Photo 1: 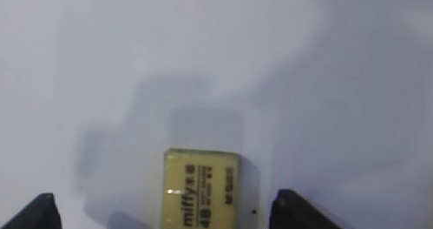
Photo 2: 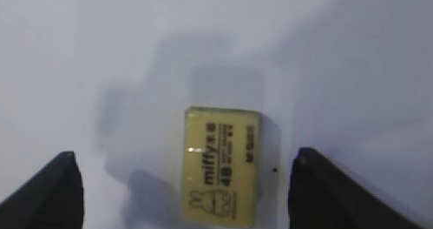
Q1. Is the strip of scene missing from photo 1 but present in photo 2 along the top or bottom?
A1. Bottom.

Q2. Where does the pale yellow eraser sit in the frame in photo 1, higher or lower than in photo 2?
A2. Lower.

